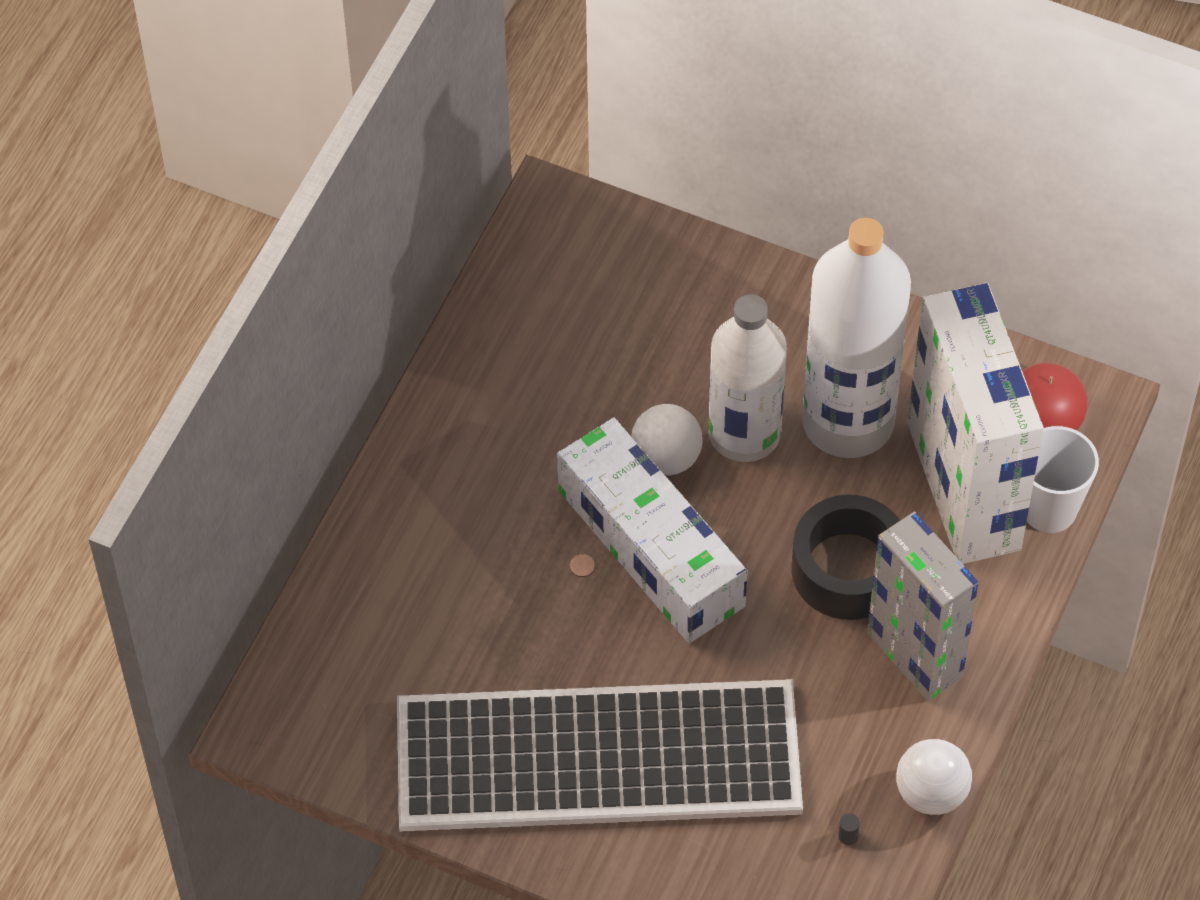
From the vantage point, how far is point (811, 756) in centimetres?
330.0

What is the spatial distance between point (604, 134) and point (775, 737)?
33.12 inches

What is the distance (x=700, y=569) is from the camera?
3.32 meters

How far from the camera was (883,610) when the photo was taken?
10.822 ft

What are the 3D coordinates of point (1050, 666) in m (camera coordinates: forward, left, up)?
(4.335, -0.531, -0.255)

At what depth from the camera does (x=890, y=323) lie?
3.28 meters

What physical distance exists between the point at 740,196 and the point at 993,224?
0.29 m

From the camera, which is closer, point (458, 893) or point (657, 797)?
point (657, 797)

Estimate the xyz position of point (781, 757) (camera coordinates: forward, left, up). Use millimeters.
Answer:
(3281, -162, -274)

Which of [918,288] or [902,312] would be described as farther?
[918,288]

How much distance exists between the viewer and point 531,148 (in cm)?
472.9

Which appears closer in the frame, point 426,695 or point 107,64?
point 426,695

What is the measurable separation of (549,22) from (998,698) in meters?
1.75

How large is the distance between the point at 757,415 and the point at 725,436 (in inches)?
2.10

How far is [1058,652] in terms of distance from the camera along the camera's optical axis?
4345 mm

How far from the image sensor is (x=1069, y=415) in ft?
11.21

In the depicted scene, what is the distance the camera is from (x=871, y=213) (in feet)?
12.41
